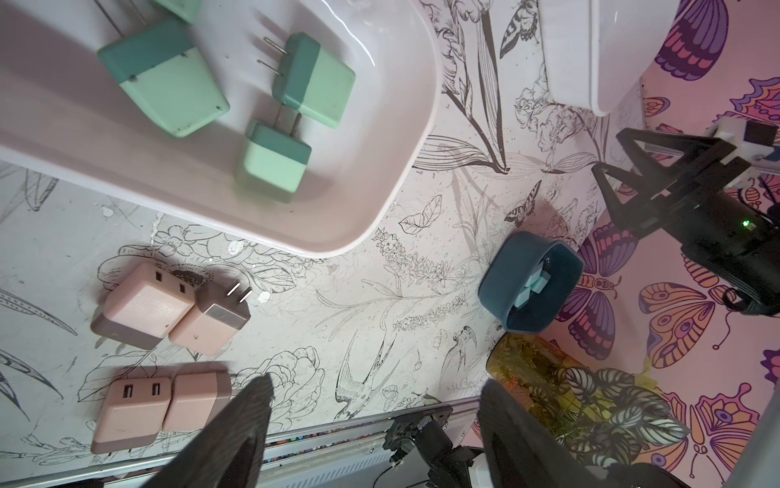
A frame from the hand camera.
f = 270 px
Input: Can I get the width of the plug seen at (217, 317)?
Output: 3.9 cm
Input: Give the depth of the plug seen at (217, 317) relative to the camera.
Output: 21.5 cm
